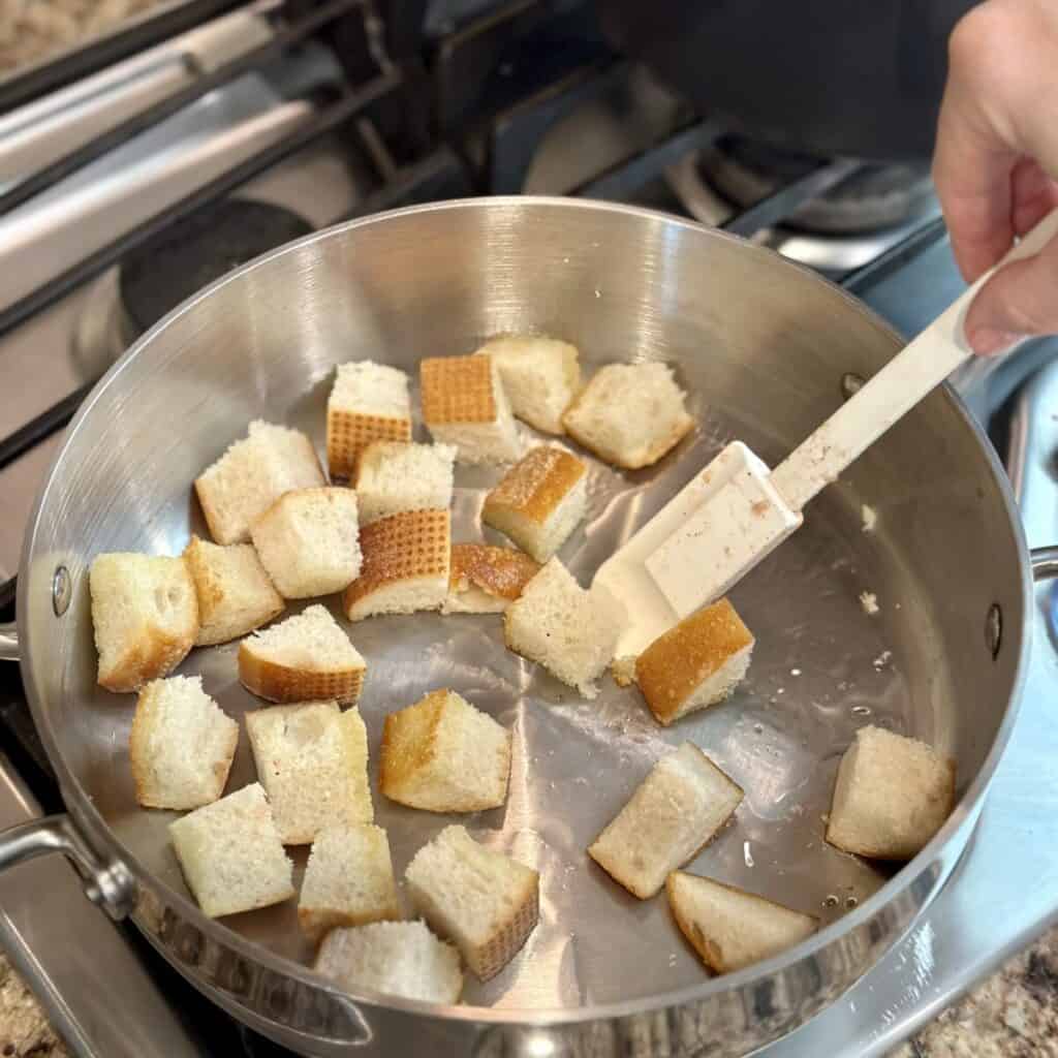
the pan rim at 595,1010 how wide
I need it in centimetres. 26.0 centimetres
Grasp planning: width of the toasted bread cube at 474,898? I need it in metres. 0.031 metres, roughly.
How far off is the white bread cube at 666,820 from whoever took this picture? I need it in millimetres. About 548 millimetres from the camera.
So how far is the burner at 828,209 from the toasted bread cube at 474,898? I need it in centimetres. ~33.1 centimetres
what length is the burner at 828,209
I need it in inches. I'd put the burner at 828,209 at 3.6 inches.
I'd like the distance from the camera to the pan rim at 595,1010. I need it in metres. Approximately 0.448 metres.
